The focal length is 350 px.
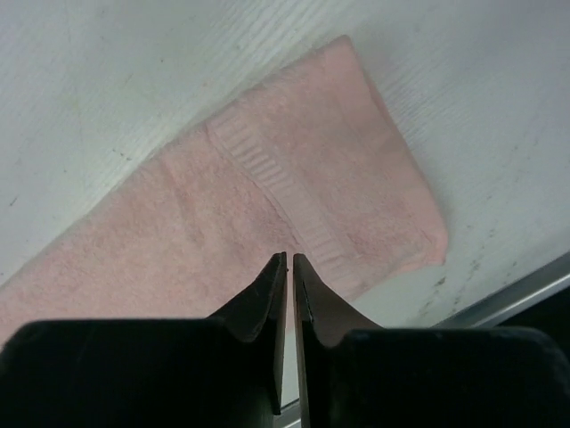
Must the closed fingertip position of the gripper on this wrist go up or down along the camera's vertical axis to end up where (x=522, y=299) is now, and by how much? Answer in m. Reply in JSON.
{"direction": "down", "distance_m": 0.038}

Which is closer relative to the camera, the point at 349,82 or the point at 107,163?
the point at 349,82

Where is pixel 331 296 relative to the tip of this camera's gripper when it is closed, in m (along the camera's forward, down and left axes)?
(-0.053, 0.003, -0.012)

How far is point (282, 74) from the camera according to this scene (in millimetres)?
198

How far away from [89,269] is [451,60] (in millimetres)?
284

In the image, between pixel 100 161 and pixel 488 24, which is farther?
pixel 100 161

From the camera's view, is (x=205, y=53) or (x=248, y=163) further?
(x=248, y=163)

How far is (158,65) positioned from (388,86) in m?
0.132

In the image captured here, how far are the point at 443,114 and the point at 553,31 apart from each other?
6.4cm

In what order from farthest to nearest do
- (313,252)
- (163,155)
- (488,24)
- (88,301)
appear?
(88,301) → (313,252) → (163,155) → (488,24)

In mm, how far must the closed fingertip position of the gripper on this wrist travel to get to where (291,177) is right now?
86

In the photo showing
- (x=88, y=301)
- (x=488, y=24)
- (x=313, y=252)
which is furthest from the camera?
(x=88, y=301)

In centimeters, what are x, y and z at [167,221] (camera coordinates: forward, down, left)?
(24.4, 0.1, 8.7)

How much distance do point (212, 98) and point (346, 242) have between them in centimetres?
12.6

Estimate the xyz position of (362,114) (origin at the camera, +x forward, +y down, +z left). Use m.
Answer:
(0.203, -0.061, -0.041)

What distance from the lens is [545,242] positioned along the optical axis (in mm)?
227

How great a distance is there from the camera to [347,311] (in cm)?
8.5

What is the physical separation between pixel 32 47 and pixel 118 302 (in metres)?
0.184

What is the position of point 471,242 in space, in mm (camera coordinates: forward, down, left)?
(232, 16, -119)

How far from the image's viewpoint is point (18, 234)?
0.259m

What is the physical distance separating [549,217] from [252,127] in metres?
0.195

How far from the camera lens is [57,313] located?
29.0cm

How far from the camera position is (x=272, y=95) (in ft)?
0.666

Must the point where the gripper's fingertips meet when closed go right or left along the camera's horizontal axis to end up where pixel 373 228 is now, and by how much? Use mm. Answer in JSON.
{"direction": "right", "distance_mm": 56}

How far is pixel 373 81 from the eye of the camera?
0.640ft

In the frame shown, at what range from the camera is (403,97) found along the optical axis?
0.647 feet

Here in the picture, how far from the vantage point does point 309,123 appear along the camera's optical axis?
20.8 centimetres
